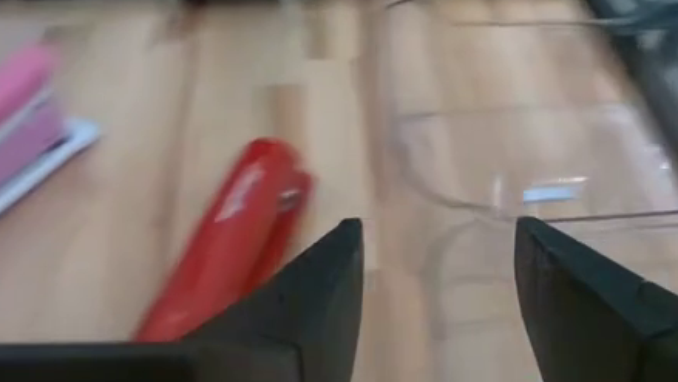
Input: Going 6.7 centimetres along the direction the fingers point: short of the red stapler at (226, 235) still? Return a boolean.
Output: true
Input: Relative to where the hand is now, is the red stapler at (226, 235) left or right? Reply in plain English.
Output: That's left.
